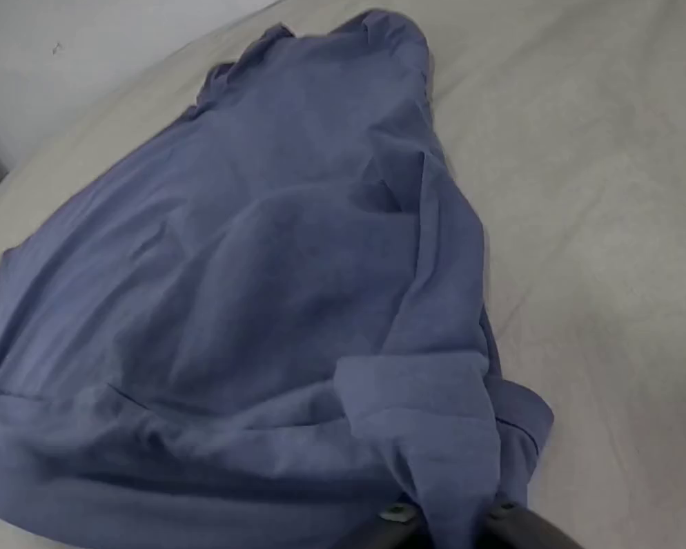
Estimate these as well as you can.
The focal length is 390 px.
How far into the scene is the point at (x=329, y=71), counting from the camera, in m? 0.305
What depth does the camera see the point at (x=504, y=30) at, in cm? 28.3
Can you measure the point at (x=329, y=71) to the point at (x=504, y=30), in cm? 15.4
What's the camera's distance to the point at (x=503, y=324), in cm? 14.4
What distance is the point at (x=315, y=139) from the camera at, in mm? 253
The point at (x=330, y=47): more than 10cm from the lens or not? yes
